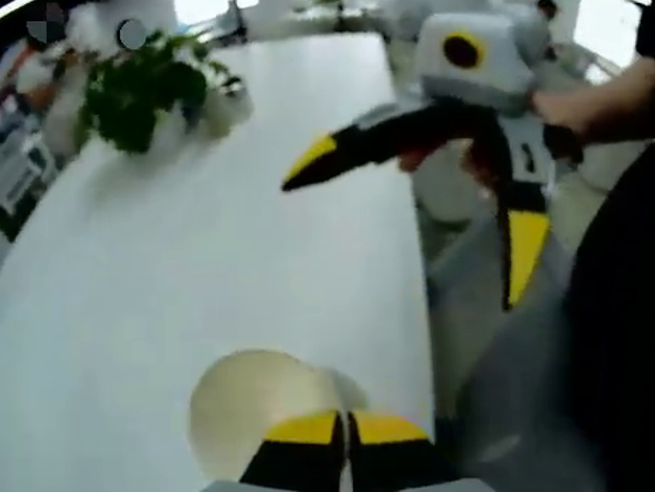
Estimate depth: pixel (287, 270). Give it in cm. Roughly is fine.
Answer:
40 cm
Of pixel (321, 30) and the potted green plant located at (144, 91), which lies nearer to the camera?
Answer:
The potted green plant located at (144, 91)
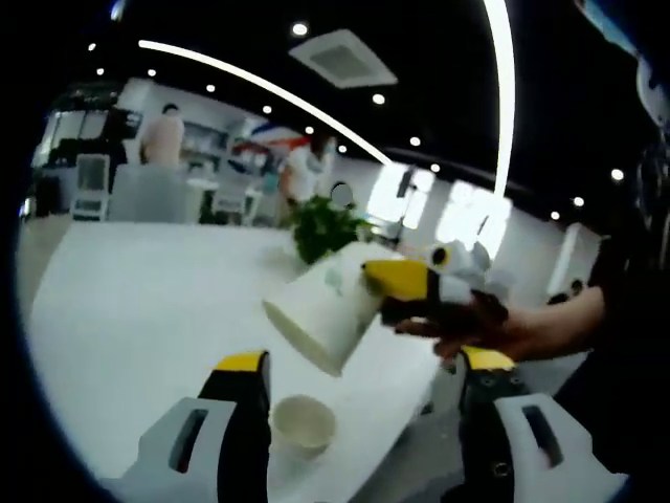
Estimate depth: the green potted plant located at (322, 225). Give it in cm. Roughly is fine.
Answer:
77 cm
Of the small paper cup located at (303, 423) and pixel (515, 139), which lies nearer to the camera?
Answer:
The small paper cup located at (303, 423)
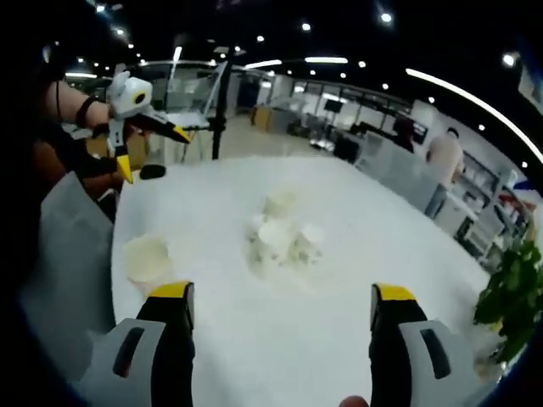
Estimate depth: pixel (406, 101). Give it in cm. Roughly is fine.
Answer:
345 cm
Of pixel (260, 346) and pixel (136, 215), which lies nearer to the camera?
Answer:
Pixel (260, 346)
